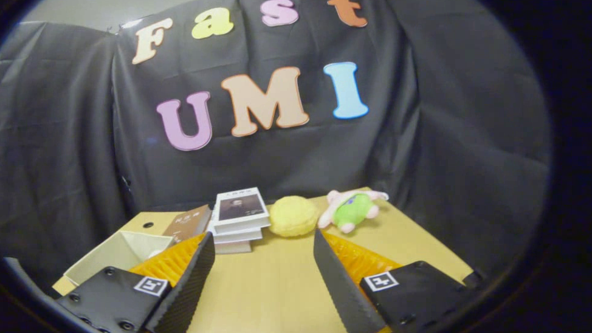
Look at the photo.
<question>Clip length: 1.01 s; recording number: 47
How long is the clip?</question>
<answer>The clip is 1.01 s long.</answer>
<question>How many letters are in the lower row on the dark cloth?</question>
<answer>There are three letters in the lower row.</answer>
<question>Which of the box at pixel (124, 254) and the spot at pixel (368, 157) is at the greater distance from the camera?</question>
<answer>The spot at pixel (368, 157)</answer>
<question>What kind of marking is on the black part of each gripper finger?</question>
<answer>Each one has a small square black-and-white marker on it.</answer>
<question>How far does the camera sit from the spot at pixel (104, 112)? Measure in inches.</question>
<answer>Approx. 25.9in</answer>
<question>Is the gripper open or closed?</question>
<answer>It is open.</answer>
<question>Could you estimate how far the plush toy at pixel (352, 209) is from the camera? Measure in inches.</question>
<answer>Approx. 22.7in</answer>
